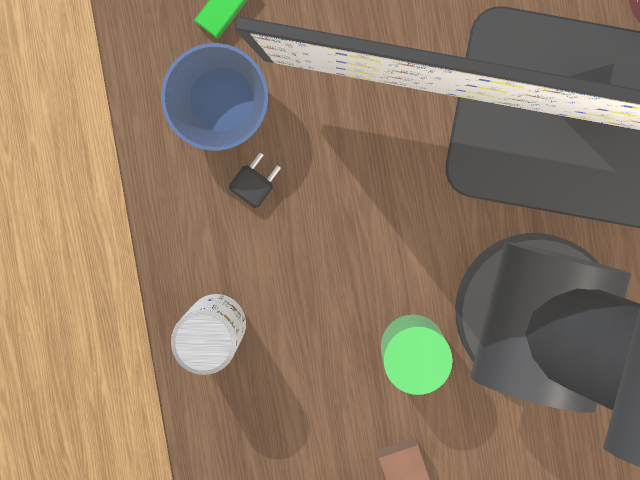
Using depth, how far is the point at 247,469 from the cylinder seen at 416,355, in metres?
Around 0.21 m.
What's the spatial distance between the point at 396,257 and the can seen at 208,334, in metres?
Around 0.21 m.
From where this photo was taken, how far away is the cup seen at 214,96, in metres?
Around 1.32 m.
